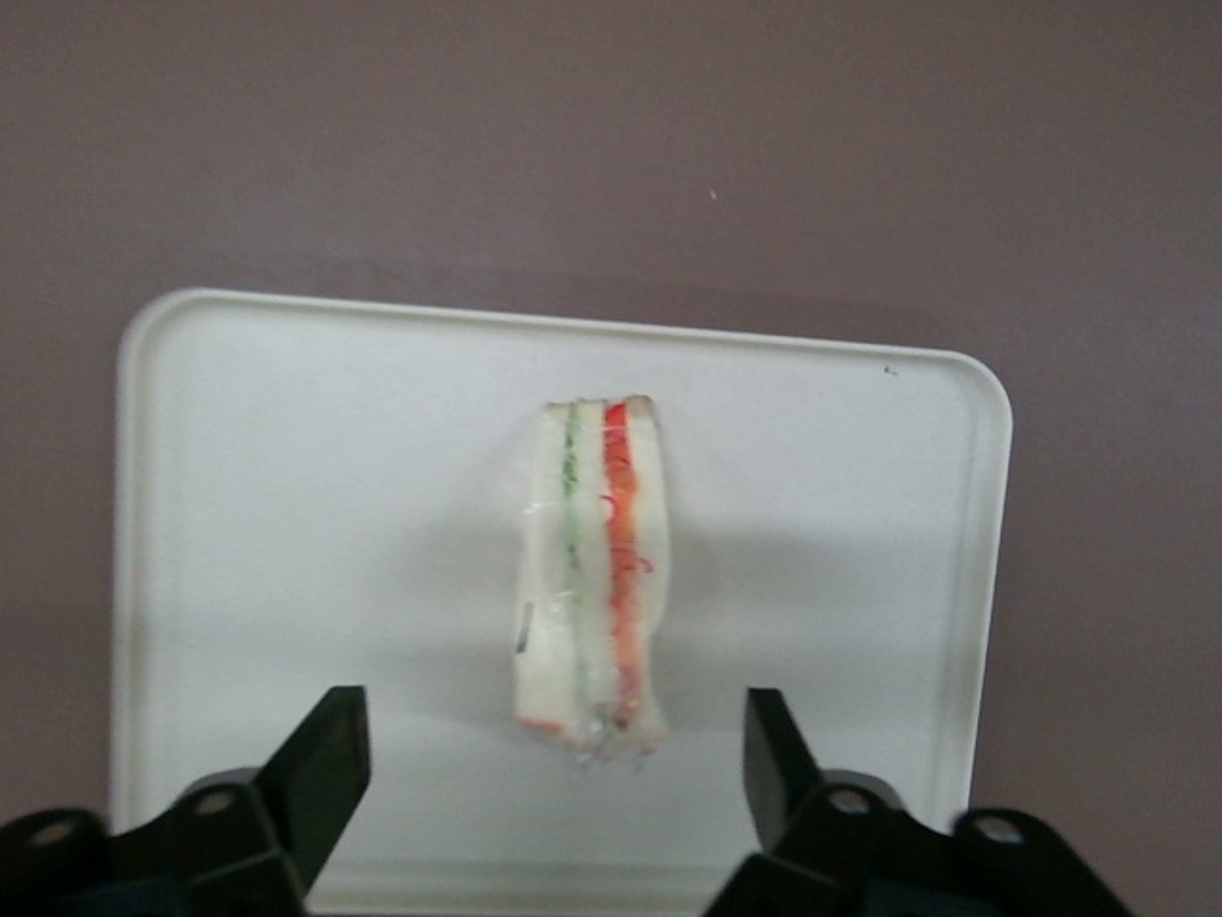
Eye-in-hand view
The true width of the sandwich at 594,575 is 6.0 cm.
